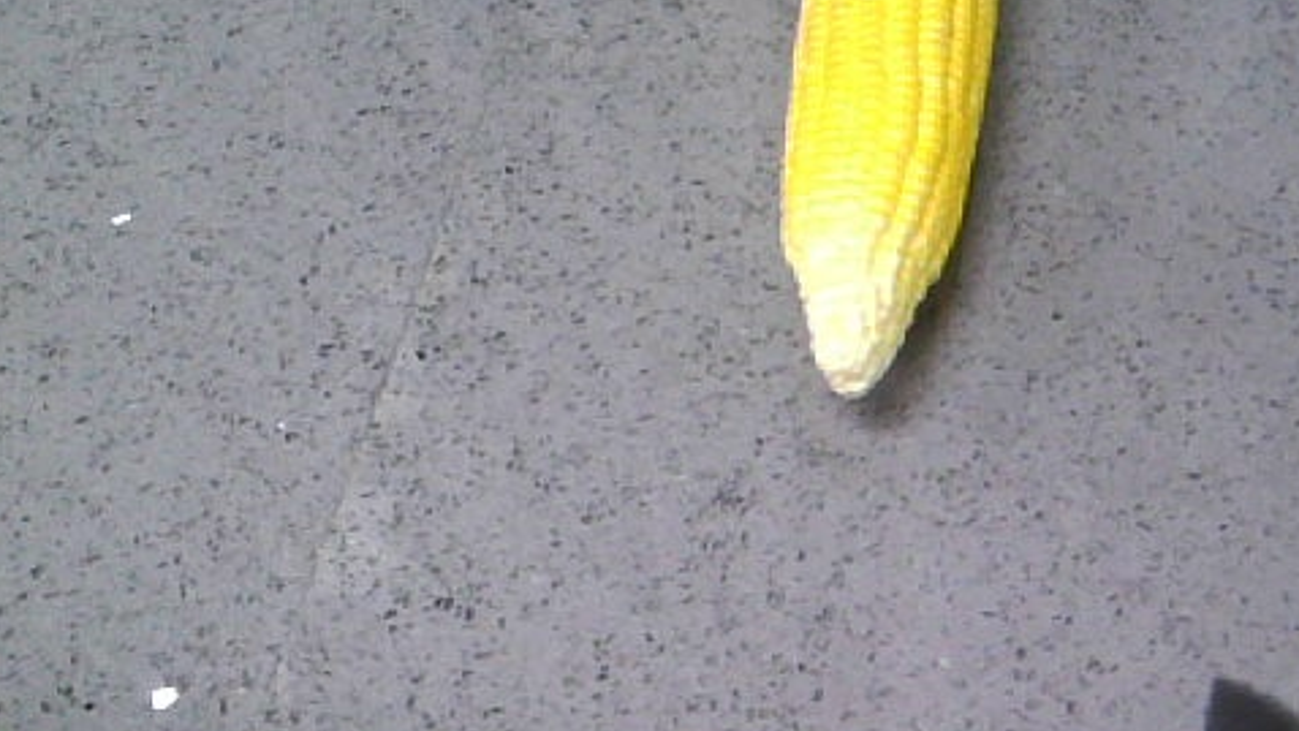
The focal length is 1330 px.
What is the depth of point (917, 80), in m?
0.306
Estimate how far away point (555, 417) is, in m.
0.307
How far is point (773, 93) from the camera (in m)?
0.363
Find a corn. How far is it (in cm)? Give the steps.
Location: (898, 12)
Edges: (791, 102), (977, 130)
Apparent size = √((977 - 791)² + (130 - 102)²) = 188 px
True size ≈ 4.4 cm
Distance from the camera = focal length · true size / apparent size = 1330 · 4.4 / 188 = 31.1 cm
